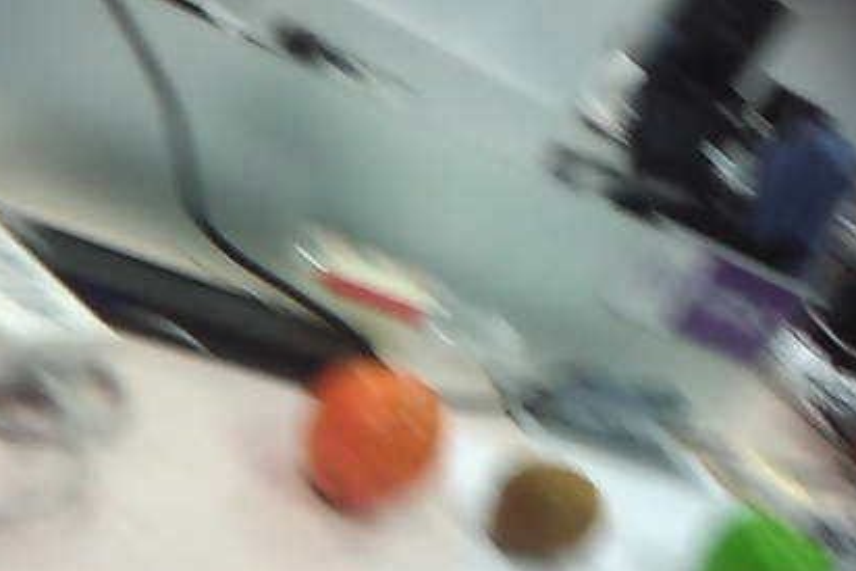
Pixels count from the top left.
Using screen coordinates where y increases downward, is the dy needed to move a cursor from the kiwi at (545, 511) to the white power strip positive or negative?
=> Negative
Dragging a cursor across the photo from the left edge to the right edge, which would it pass first, the kiwi or the white power strip?
=> The white power strip
With x increasing to the right across the image, is the x-coordinate of the white power strip less than that of the kiwi?
=> Yes
If pixel rows were numbered from the bottom of the photo upward, which of the kiwi or the white power strip would sit on a higher-numbered row?
=> The white power strip
